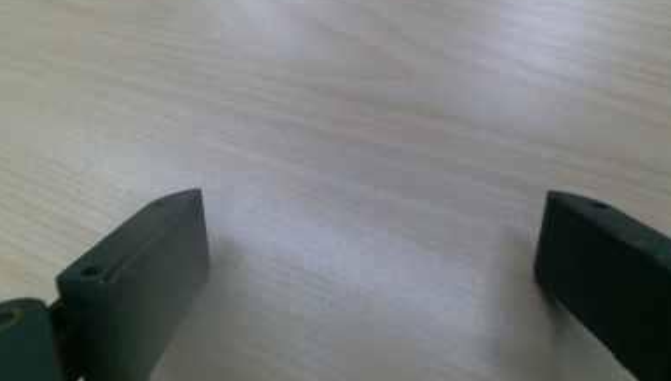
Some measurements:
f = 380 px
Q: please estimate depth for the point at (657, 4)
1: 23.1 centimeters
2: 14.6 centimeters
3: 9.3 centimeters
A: 2: 14.6 centimeters
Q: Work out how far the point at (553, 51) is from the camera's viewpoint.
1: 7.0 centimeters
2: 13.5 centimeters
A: 2: 13.5 centimeters
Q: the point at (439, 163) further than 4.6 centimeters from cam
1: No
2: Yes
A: 2: Yes
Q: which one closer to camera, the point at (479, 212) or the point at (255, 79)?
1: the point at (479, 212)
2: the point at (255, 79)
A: 1: the point at (479, 212)
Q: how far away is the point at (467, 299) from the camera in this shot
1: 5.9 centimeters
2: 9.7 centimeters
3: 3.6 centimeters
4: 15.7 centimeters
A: 2: 9.7 centimeters
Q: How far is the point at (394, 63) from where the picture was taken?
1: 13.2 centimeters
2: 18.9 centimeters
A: 1: 13.2 centimeters
